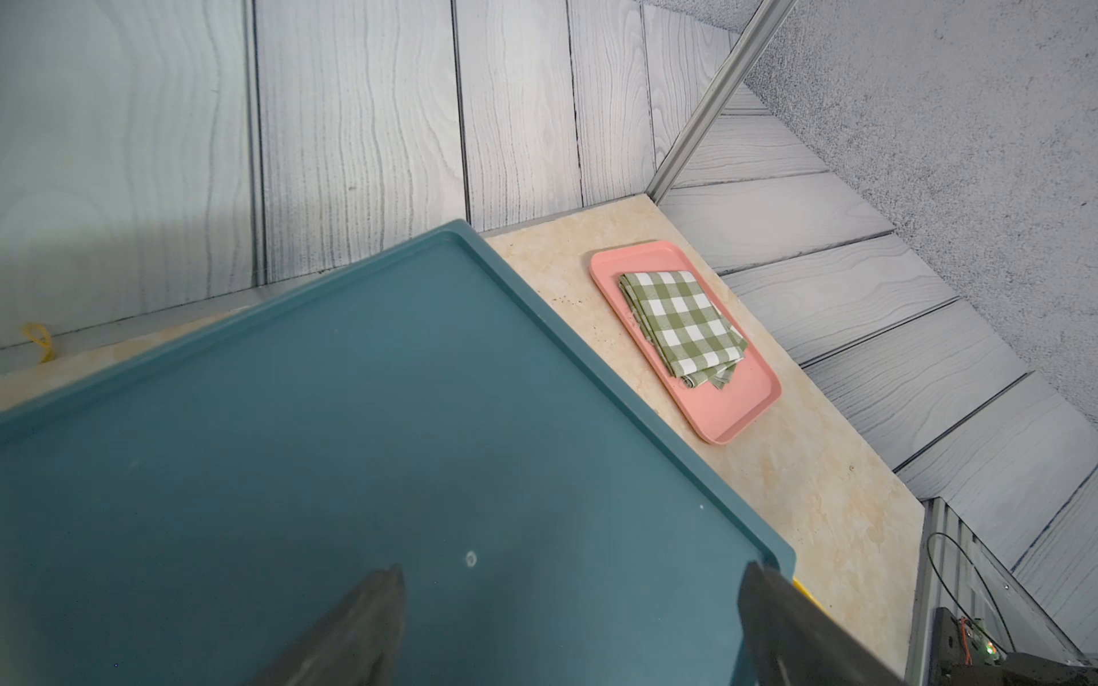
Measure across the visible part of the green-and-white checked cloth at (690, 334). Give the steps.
Physical size ≈ 19.1 cm
Endpoints: (640, 272), (727, 380)
Size in the image = sqrt((727 - 640)^2 + (380 - 272)^2) = 139 px
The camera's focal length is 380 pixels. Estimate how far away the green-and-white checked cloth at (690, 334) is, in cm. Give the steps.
Distance from the camera = focal length * physical size / size in the image = 380 * 19.1 / 139 = 52.2 cm
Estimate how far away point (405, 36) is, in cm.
30.7
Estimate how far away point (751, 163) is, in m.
0.658
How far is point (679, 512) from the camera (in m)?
0.152
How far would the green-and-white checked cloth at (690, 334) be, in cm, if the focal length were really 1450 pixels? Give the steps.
Distance from the camera = focal length * physical size / size in the image = 1450 * 19.1 / 139 = 199.2 cm
